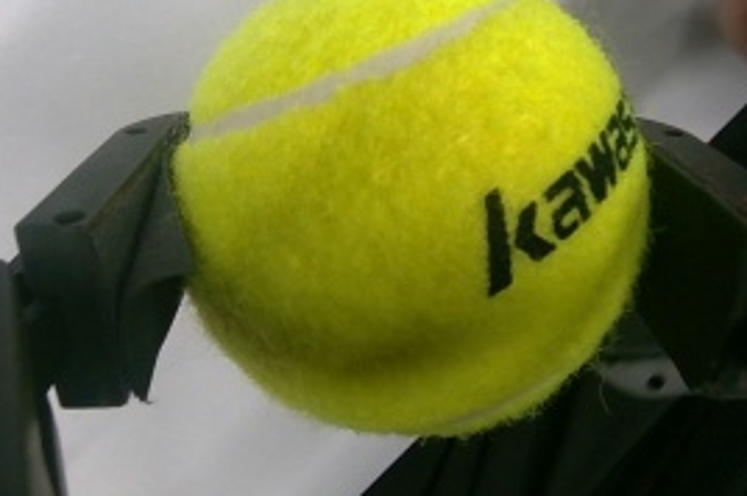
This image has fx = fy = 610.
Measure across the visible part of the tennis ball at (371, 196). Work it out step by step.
Real span ≈ 6.7 cm
Opposite edges: (179, 196), (645, 196)
Apparent span = 645 − 179 = 466 px
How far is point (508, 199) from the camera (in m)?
0.074
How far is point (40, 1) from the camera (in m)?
0.154
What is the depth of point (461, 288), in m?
0.075
